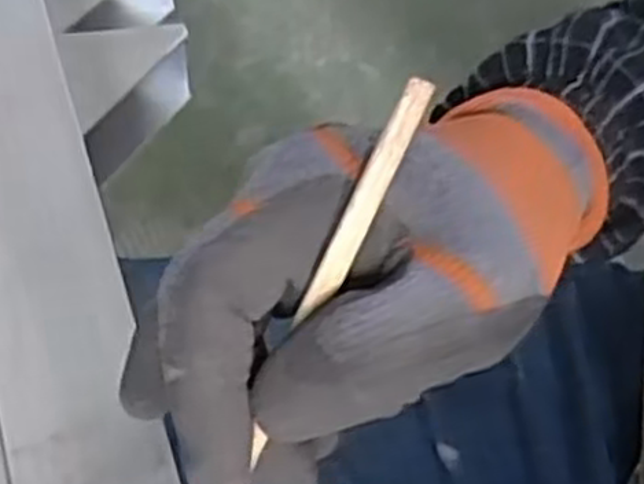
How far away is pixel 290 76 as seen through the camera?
4.125ft

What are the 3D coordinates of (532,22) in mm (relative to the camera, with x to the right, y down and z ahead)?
(298, -311, 1395)

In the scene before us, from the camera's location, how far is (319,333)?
0.791 ft

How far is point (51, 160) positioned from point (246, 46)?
0.908 m

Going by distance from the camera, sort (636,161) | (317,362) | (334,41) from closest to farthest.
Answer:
1. (317,362)
2. (636,161)
3. (334,41)

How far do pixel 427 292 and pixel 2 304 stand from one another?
0.177 meters

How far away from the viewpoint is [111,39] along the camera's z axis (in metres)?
0.516

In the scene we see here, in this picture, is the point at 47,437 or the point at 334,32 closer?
the point at 47,437

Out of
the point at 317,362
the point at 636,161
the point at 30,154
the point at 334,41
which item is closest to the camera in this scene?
the point at 317,362

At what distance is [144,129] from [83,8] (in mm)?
68

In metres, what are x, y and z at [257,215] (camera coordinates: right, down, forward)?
(-0.016, -0.007, 0.251)

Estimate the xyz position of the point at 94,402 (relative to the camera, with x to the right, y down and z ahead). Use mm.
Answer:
(-76, 53, 335)

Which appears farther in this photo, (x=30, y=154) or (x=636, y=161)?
(x=30, y=154)

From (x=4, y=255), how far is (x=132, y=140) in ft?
0.610

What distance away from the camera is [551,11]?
142.3 cm

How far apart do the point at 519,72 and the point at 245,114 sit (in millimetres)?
906

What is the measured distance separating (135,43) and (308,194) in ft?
0.956

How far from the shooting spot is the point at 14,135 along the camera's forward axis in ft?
1.288

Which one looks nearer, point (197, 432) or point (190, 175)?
point (197, 432)

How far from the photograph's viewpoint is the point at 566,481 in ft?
1.481

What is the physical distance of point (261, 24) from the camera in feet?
4.233

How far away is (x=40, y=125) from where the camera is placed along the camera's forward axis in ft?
1.294

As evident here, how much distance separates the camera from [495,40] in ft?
4.467
